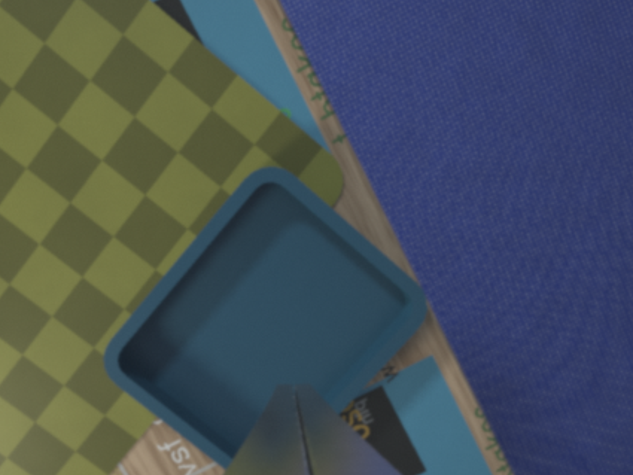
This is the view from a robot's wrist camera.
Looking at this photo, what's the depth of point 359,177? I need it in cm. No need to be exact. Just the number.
28

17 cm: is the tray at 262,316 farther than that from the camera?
Yep

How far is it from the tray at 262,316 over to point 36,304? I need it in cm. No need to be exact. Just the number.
12

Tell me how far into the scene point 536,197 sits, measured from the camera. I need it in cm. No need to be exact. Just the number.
112

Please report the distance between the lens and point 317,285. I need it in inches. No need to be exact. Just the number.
11

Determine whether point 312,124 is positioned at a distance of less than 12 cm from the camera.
Nope

